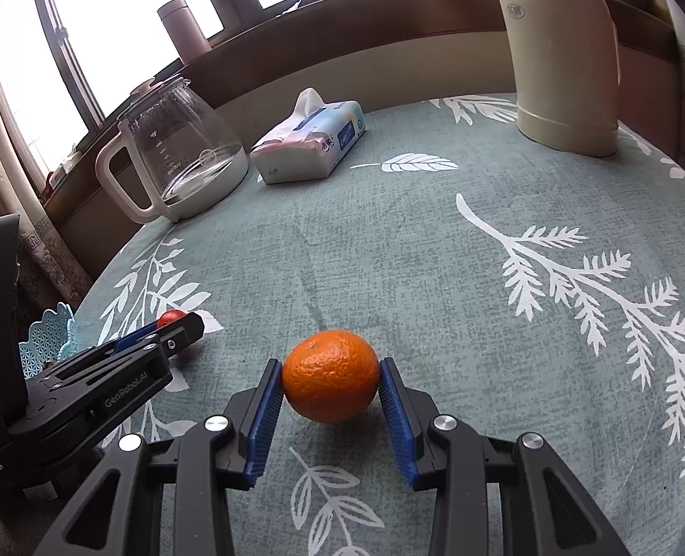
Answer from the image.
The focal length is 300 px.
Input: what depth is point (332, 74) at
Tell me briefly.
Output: The z-distance from the camera to point (332, 74) is 0.429 m.
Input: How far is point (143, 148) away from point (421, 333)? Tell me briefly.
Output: The estimated distance from point (421, 333) to point (143, 148) is 0.397 m.
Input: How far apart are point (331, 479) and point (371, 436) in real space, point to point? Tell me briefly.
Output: A straight line from point (331, 479) to point (371, 436) would be 0.026 m long.
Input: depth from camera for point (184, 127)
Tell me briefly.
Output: The depth of point (184, 127) is 0.317 m.
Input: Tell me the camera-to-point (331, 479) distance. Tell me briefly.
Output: Point (331, 479) has a depth from the camera of 0.106 m.
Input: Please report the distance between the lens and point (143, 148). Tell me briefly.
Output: The distance from the camera to point (143, 148) is 0.305 m.
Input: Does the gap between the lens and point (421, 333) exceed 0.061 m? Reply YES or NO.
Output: YES.
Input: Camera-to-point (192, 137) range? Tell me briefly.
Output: The camera sees point (192, 137) at a depth of 0.330 m.
